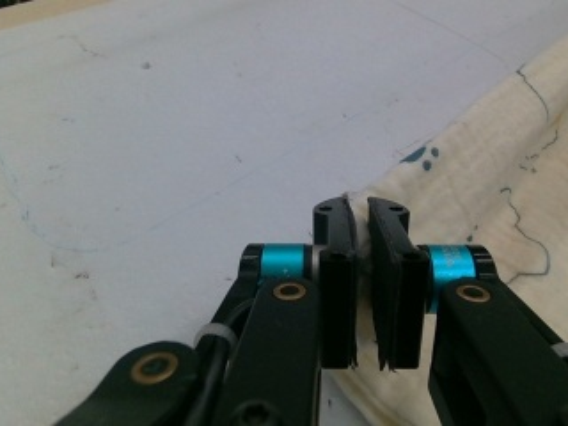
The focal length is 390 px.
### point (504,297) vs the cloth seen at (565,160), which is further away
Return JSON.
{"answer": "cloth seen at (565,160)"}

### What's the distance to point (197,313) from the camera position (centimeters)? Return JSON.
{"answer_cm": 14.8}

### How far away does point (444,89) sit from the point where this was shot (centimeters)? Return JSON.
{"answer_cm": 22.9}

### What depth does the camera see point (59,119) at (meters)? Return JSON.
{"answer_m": 0.216}

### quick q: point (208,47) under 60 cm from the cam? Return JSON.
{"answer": true}

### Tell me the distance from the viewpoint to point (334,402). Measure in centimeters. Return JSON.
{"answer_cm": 10.9}

